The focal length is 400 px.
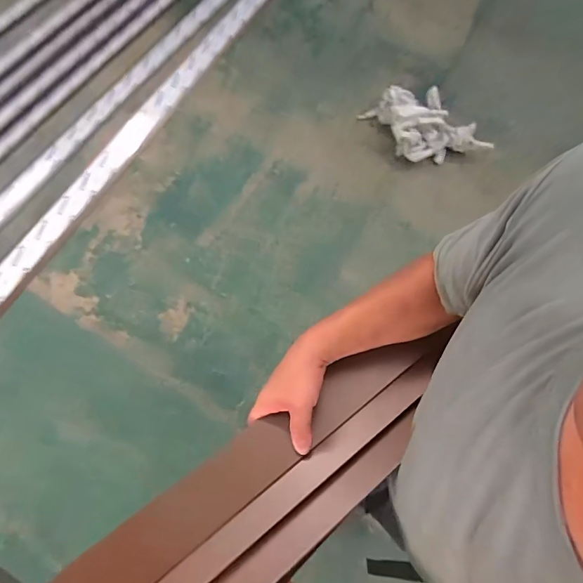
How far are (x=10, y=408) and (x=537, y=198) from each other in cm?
158.0

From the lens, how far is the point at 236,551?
0.44 meters

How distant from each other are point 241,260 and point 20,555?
1.20 meters

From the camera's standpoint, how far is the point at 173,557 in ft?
1.47

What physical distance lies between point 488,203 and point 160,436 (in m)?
1.54

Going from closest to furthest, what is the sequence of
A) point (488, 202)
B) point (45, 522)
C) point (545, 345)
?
point (545, 345) → point (45, 522) → point (488, 202)

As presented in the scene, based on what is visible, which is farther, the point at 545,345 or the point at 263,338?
the point at 263,338

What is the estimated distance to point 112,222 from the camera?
1.68 m

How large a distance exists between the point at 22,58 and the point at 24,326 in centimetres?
90.4

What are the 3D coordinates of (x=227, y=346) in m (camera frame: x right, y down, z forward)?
(-0.242, 0.207, 1.499)

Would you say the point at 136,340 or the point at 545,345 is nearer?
the point at 545,345

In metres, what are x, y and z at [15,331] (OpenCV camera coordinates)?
(-0.917, 0.134, 1.325)

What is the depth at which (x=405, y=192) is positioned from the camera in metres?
1.73

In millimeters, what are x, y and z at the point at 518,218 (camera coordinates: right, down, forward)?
(180, -58, 316)

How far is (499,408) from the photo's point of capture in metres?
0.27

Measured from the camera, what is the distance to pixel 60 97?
2.501ft

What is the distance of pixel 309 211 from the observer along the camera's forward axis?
5.575ft

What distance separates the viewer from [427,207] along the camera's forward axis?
167.6 cm

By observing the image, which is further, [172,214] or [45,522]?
[172,214]

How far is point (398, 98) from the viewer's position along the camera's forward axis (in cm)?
167.1

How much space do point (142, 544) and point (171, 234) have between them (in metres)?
1.31

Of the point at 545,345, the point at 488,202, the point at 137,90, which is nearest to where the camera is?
the point at 545,345

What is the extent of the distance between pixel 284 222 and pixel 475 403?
4.671 feet
